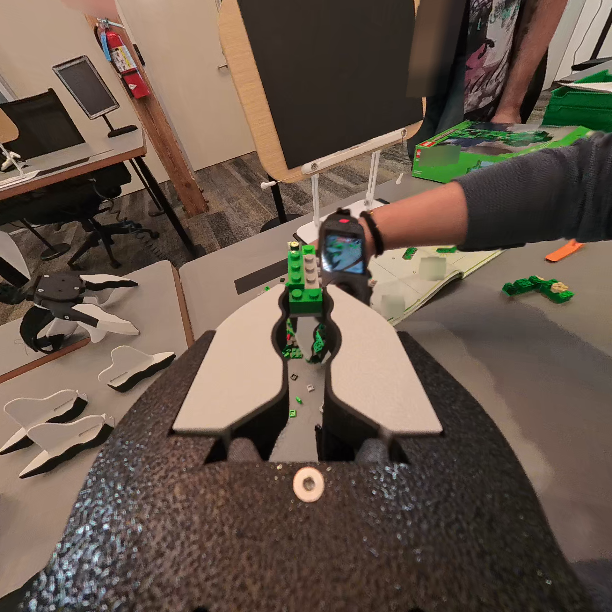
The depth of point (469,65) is 65.2cm.
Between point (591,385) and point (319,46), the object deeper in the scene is point (319,46).
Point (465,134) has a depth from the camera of 65.2cm.
